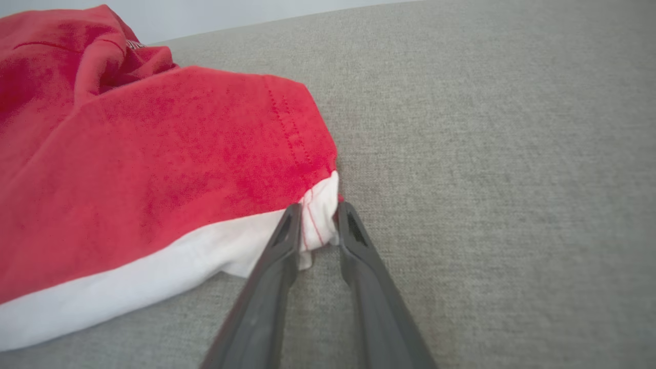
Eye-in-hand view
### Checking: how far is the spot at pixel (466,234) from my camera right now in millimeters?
95

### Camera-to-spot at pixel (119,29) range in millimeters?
158

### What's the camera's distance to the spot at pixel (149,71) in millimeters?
164

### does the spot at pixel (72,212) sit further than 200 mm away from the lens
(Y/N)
N

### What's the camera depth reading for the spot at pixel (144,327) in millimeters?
97

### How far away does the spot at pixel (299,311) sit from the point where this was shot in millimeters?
91

